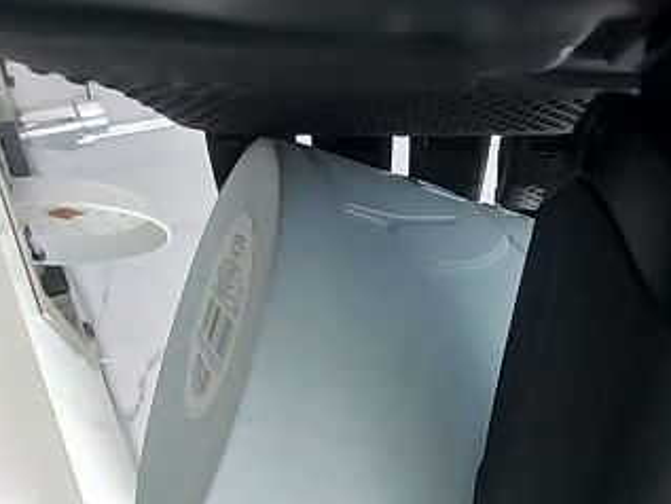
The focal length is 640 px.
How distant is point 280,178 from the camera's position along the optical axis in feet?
0.304

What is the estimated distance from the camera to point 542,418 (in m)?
0.070

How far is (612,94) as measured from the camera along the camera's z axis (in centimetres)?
6.3

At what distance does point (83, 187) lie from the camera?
57.6cm

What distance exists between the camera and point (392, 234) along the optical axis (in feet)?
0.311

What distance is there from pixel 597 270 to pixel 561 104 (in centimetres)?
2.7

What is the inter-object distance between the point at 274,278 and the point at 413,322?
21mm

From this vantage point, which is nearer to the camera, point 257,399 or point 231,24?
point 231,24

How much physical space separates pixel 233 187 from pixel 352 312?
3.2 cm

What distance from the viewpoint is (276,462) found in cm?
8.8

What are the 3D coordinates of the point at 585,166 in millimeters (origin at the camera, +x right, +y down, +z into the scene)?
(26, -9, 64)

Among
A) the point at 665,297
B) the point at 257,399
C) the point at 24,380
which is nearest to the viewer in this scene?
the point at 665,297

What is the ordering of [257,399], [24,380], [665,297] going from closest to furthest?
[665,297], [257,399], [24,380]

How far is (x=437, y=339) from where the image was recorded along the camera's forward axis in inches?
3.66

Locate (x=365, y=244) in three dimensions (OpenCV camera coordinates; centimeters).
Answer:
(0.4, -0.1, 9.3)

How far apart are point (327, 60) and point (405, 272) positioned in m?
0.042

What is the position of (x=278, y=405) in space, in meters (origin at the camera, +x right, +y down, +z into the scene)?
(-0.007, 0.020, 0.087)

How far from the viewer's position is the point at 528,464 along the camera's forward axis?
0.073 metres

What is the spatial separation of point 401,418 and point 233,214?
41 mm

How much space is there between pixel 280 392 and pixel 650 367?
48mm

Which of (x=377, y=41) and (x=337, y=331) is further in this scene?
(x=337, y=331)

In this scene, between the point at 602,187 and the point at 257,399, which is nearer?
the point at 602,187

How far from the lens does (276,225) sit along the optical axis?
0.090 meters
